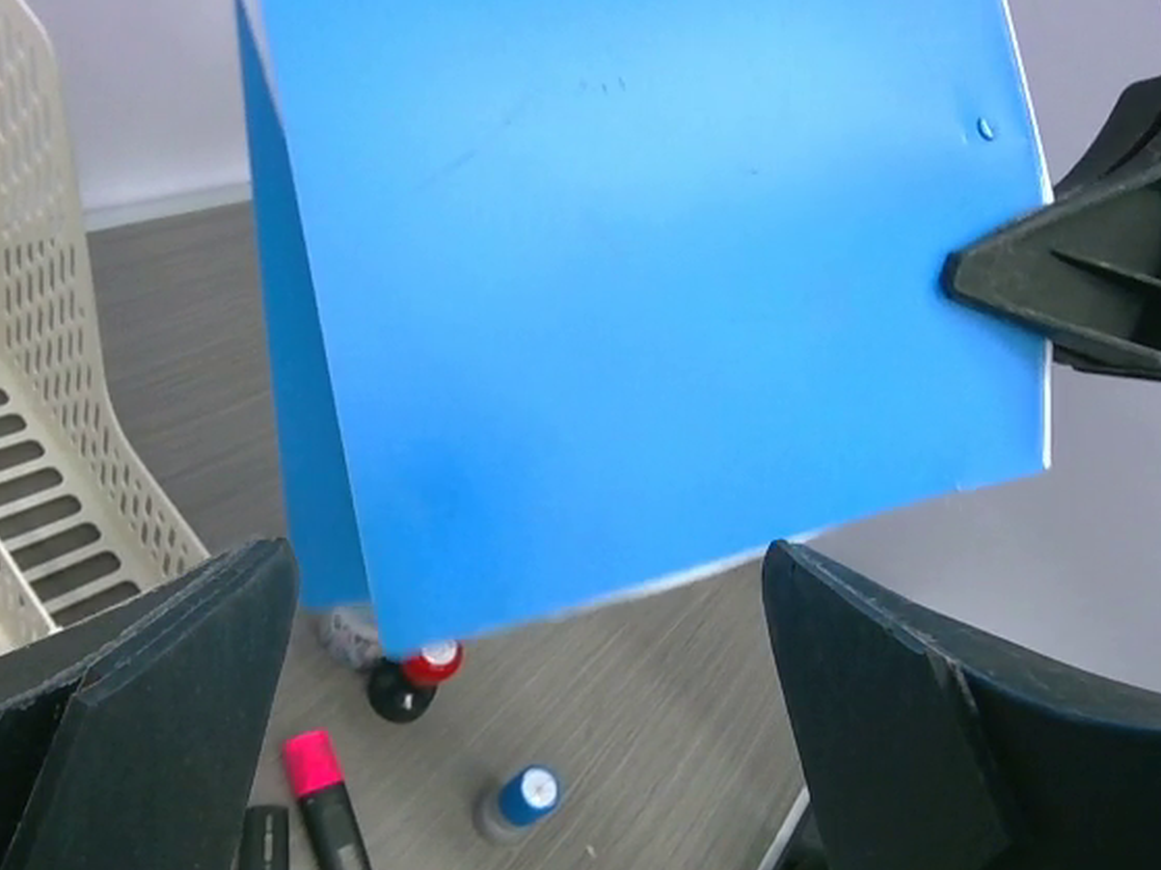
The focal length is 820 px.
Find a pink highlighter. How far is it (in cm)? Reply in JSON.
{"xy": [316, 777], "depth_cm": 46.2}
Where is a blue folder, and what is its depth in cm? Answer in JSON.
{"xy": [611, 223], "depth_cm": 21.8}
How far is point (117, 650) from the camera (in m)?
0.09
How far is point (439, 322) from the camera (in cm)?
20.1
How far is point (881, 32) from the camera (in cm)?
24.3
